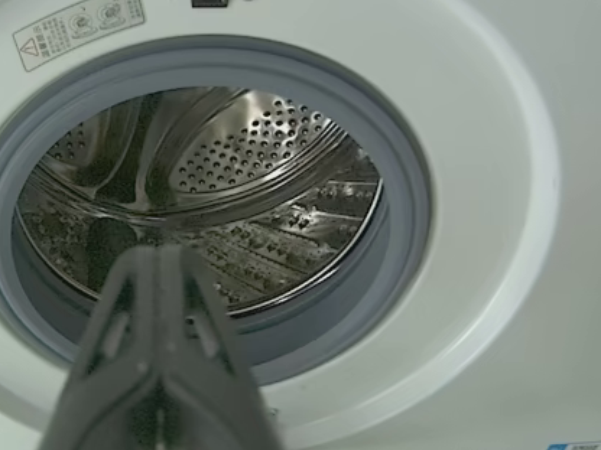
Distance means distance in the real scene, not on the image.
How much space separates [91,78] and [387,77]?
0.607 feet

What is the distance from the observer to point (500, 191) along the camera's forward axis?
0.539m

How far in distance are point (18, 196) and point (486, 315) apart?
38.0cm

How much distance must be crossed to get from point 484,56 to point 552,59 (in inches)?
1.47

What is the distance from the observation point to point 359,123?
48.2 centimetres

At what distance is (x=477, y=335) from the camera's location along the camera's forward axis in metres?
0.623

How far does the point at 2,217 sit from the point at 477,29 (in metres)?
0.329

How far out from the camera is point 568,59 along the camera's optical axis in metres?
0.463

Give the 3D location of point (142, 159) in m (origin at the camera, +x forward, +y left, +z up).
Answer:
(0.907, 0.205, 0.087)

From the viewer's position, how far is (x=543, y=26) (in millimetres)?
445

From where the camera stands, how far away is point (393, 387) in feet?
2.178

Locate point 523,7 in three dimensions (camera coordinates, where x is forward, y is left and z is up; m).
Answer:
(0.436, -0.122, 0.123)

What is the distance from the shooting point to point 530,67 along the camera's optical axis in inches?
18.11

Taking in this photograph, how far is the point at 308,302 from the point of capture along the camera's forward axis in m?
0.662

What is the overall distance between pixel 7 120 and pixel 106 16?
96 millimetres

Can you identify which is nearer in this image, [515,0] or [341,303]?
[515,0]

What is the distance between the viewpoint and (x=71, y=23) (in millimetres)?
405

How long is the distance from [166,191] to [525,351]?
49.7 cm

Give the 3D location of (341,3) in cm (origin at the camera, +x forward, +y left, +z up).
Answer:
(43.0, -2.2, 12.9)
